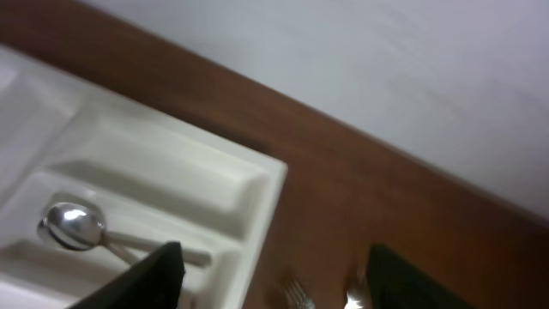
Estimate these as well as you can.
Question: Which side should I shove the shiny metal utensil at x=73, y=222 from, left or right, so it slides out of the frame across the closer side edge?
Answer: right

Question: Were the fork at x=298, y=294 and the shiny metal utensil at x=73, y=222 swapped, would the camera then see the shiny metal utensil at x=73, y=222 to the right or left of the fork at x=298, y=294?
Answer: right

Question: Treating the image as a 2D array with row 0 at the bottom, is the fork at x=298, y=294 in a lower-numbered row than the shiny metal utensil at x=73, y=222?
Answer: yes

